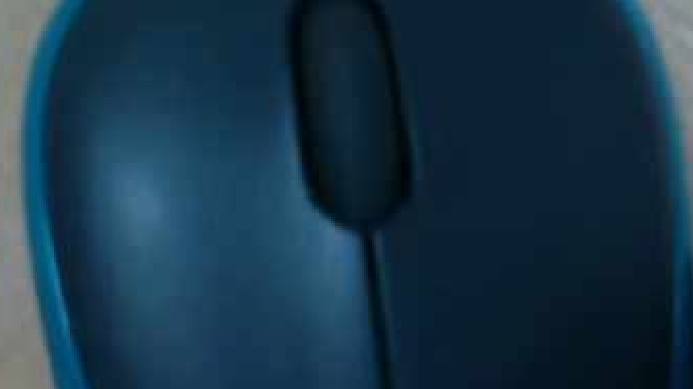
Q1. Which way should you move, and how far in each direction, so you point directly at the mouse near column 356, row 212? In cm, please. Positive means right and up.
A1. (0.8, 2.4)

